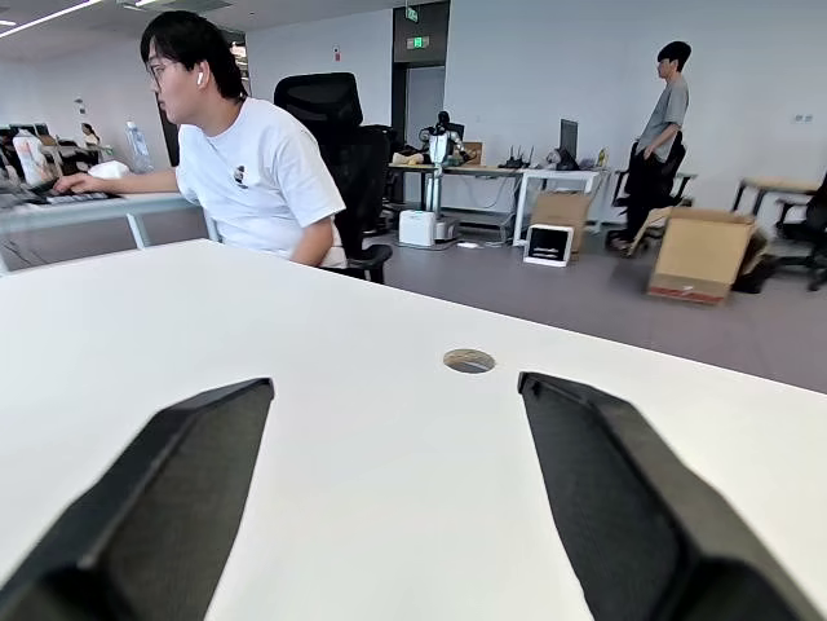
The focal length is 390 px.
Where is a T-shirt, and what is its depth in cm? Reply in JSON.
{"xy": [260, 180], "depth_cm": 97.4}
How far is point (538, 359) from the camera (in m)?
0.36
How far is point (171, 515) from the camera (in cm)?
6.1
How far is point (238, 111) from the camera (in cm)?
96.5
